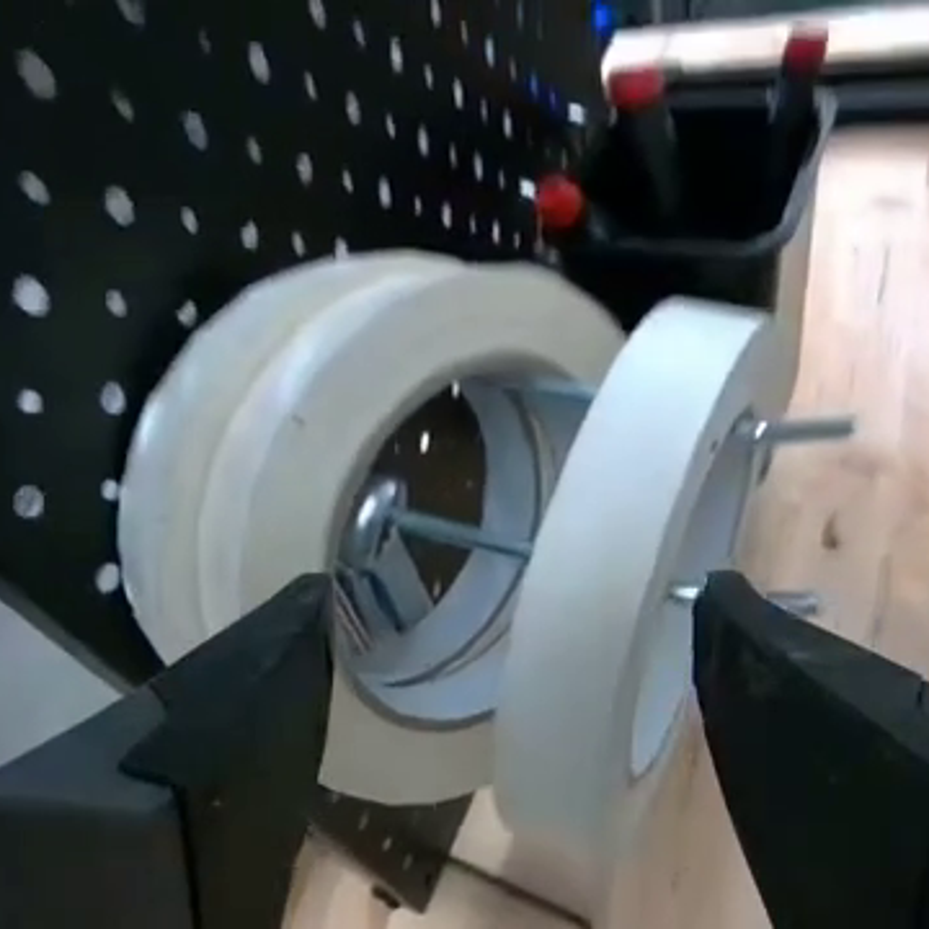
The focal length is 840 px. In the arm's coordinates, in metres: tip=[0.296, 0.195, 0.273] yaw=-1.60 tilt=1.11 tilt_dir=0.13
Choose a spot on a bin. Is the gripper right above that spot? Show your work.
Bin: pixel (708, 192)
Going straight down, the gripper lands at: (570, 725)
Error right in the picture ≈ 0.069 m
Error up in the picture ≈ 0.251 m
Picture right, in the arm's axes = (cos(yaw), sin(yaw)) = (cos(-1.60), sin(-1.60)) = (-0.029, -1.000)
Picture up, in the arm's axes = (-sin(yaw), cos(yaw)) = (1.000, -0.029)
Move = error right × picture right + error up × picture up = 0.069 × (-0.029, -1.000) + 0.251 × (1.000, -0.029) = (0.249, -0.076) m
New position = tip + move = (0.296, 0.195) + (0.249, -0.076) = (0.545, 0.119) m
Distance to move = √(0.249² + (-0.076)²) = 0.260 m
Lined up (within 0.02 m)? 0.260 ≥ 0.02, so no
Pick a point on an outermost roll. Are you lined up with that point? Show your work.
Outermost roll: pixel (646, 581)
Going straight down, the gripper lands at: (570, 725)
Error right in the picture ≈ 0.017 m
Error up in the picture ≈ 0.016 m
Picture right, in the arm's axes = (cos(yaw), sin(yaw)) = (cos(-1.60), sin(-1.60)) = (-0.029, -1.000)
Picture up, in the arm's axes = (-sin(yaw), cos(yaw)) = (1.000, -0.029)
Move = error right × picture right + error up × picture up = 0.017 × (-0.029, -1.000) + 0.016 × (1.000, -0.029) = (0.016, -0.017) m
New position = tip + move = (0.296, 0.195) + (0.016, -0.017) = (0.312, 0.178) m
Distance to move = √(0.016² + (-0.017)²) = 0.023 m
Lined up (within 0.02 m)? 0.023 ≥ 0.02, so no
